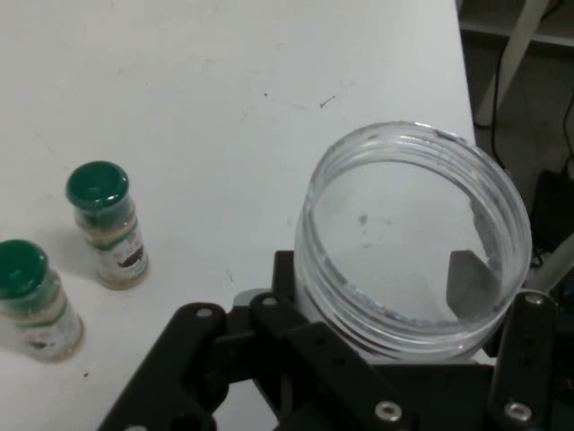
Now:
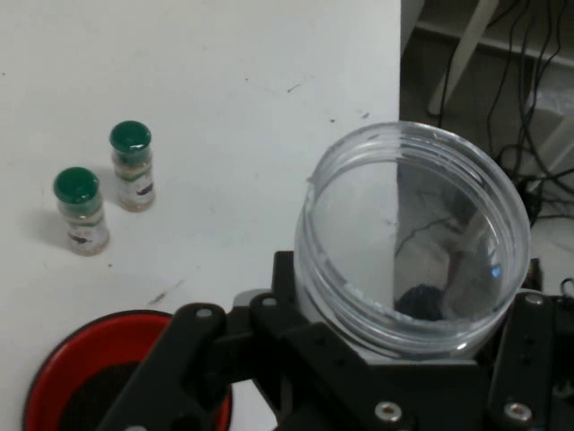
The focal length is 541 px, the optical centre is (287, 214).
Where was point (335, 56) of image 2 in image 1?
[378, 57]
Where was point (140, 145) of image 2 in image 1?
[112, 197]
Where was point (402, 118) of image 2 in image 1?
hidden
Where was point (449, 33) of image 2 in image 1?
[496, 32]
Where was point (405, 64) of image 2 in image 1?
hidden
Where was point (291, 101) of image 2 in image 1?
[326, 119]
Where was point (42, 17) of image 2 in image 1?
[4, 43]
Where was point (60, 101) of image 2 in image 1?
[23, 144]
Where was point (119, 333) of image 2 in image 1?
out of view
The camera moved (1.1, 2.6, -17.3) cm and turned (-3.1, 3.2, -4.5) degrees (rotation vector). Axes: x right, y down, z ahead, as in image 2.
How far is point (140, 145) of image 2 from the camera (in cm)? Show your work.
In image 1: (112, 197)
Lens distortion: small
With the camera's turn undone = (112, 197) rotated by (3.1, -3.2, 4.5) degrees = (80, 152)
Shift in x = 80 − 140 = -60 px
Pixels from centre = 80 − 287 = -207 px
Depth = (focal length × move right − pixels from centre × move ahead) / shift = (541 × 1.1 − (-207) × (-17.3)) / (-60) = (595.1 − 3581.1) / (-60) = -2986 / (-60) = 49.8 cm
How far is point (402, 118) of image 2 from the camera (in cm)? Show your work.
In image 1: hidden, so can't triangulate
Depth ≈ 142.4 cm
